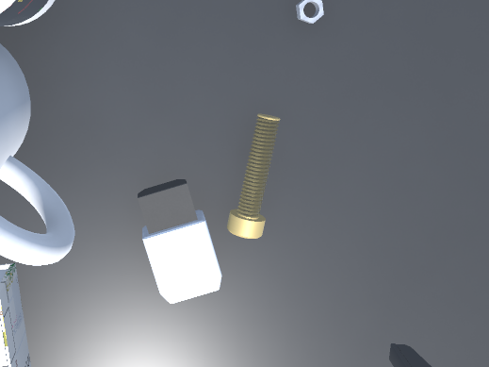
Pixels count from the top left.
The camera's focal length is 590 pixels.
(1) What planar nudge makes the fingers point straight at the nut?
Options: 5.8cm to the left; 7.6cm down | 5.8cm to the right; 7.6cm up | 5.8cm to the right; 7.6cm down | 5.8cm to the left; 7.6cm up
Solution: 5.8cm to the right; 7.6cm up
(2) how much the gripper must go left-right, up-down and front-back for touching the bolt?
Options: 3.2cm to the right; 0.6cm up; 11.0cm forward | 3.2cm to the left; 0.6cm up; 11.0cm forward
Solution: 3.2cm to the right; 0.6cm up; 11.0cm forward
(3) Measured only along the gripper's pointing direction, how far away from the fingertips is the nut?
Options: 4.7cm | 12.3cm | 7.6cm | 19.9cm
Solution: 12.3cm
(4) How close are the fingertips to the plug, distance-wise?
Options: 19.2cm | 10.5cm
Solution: 10.5cm
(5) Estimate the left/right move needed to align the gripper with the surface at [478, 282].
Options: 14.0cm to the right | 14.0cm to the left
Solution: 14.0cm to the right
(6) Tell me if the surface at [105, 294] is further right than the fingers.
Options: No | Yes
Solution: No
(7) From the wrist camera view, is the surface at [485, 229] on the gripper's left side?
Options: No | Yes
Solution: No
